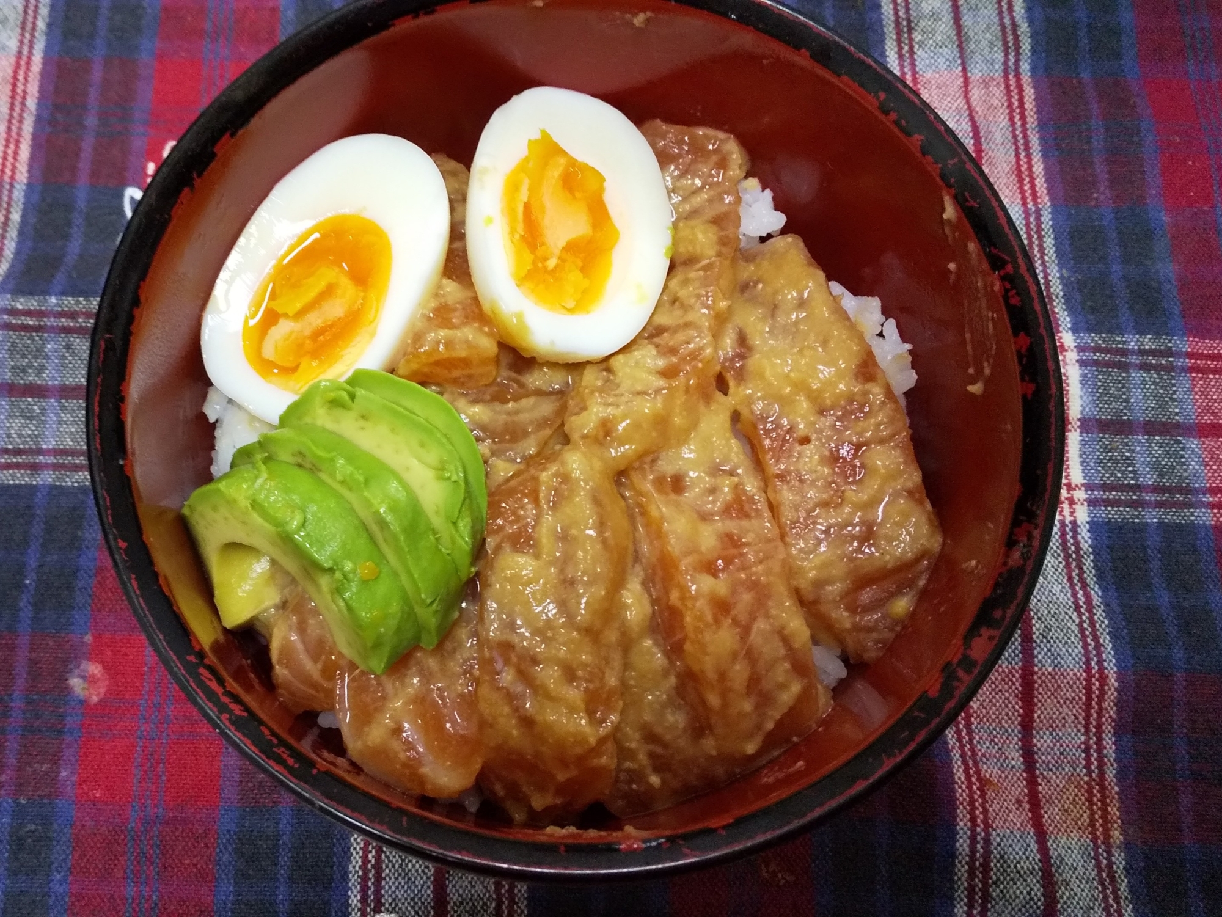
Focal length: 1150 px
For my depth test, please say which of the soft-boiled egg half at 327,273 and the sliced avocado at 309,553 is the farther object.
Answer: The soft-boiled egg half
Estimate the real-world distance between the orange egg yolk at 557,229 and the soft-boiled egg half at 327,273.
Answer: 4.4 cm
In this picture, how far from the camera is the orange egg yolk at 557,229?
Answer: 21.7 cm
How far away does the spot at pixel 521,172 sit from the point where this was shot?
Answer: 21.7 cm
